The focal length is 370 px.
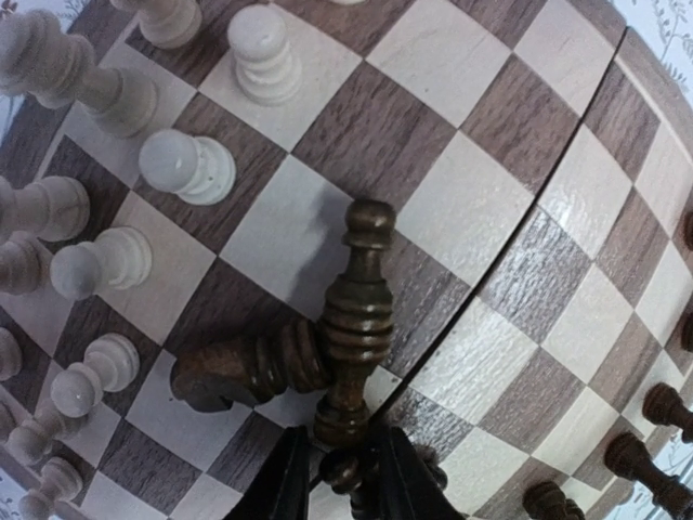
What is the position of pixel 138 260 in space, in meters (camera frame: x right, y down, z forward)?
(-0.050, 0.001, 0.080)

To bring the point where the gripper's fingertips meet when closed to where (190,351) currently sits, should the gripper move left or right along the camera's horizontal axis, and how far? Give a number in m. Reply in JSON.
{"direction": "left", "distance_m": 0.037}

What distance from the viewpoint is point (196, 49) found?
8.1 centimetres

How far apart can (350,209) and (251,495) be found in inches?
2.46

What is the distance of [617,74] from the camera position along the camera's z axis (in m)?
0.088

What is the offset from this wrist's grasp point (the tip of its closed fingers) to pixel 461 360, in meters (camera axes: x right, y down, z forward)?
(0.032, -0.023, 0.001)

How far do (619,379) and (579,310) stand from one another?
39 millimetres

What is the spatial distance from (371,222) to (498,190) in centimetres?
3.8

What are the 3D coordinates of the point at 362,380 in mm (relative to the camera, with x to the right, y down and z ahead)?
(4, 29, 81)

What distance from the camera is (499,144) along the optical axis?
88mm

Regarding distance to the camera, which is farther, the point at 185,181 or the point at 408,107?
the point at 408,107

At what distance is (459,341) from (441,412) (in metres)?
0.022

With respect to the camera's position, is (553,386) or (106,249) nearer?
(106,249)

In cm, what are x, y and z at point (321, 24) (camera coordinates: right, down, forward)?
(-0.6, -5.9, 8.2)

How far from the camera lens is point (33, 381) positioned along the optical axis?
0.088 meters

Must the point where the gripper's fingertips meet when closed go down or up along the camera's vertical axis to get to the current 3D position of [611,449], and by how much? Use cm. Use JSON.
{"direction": "down", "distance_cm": 2.5}

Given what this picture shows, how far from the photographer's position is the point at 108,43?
0.257ft

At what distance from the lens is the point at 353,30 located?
8.2 cm

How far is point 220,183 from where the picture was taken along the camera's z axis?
0.078m

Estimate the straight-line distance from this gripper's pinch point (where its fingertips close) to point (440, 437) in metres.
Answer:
0.029

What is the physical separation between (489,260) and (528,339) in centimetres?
2.8

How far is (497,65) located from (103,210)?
0.113 meters

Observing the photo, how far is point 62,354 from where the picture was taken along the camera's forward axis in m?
0.088

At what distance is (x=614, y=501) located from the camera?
0.113 meters
